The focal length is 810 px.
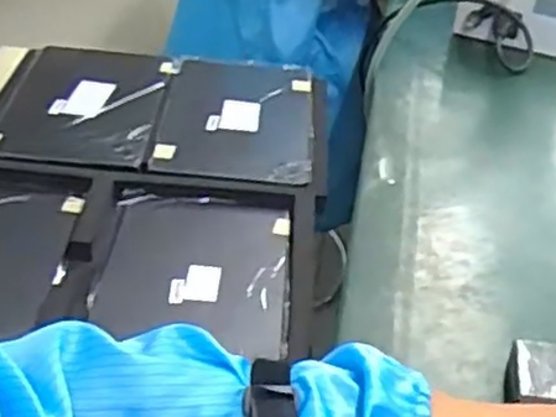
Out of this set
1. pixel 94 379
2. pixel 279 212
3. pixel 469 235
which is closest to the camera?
pixel 94 379

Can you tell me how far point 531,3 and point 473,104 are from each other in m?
0.152

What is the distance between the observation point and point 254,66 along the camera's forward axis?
1009 millimetres

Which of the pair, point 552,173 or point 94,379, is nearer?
point 94,379

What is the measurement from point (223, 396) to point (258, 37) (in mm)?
916

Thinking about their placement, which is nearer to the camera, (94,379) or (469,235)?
(94,379)

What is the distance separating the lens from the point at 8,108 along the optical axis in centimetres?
88.0

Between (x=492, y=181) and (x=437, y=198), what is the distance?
0.228 feet

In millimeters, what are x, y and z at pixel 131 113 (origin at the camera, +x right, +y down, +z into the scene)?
(-163, -106, 910)

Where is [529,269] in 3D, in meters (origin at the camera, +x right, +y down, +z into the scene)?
(0.194, 0.047, 0.624)

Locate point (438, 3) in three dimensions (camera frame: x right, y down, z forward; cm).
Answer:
(18.5, -23.6, 92.4)

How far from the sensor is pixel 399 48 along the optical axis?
919 millimetres

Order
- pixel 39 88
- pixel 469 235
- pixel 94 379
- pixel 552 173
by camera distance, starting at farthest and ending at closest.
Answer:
pixel 39 88, pixel 552 173, pixel 469 235, pixel 94 379

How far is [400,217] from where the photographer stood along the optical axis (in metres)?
0.667

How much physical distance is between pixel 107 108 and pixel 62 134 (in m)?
0.070

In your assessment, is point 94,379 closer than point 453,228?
Yes

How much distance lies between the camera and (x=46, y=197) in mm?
800

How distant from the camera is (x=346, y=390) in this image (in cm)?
41.3

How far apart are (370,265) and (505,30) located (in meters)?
0.411

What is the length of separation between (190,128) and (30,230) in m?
0.214

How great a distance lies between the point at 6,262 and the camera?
0.734 m

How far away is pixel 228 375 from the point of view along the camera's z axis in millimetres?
405

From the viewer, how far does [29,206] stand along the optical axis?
785 mm
